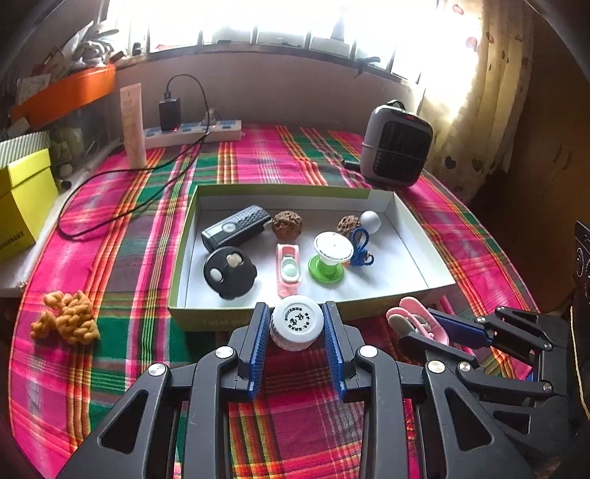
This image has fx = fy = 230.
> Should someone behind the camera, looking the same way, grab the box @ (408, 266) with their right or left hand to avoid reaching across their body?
right
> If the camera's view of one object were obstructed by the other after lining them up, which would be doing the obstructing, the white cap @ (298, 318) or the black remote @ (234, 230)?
the white cap
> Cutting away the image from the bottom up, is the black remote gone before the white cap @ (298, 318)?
no
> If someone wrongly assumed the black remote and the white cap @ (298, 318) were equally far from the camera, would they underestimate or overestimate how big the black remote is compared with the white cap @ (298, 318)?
underestimate
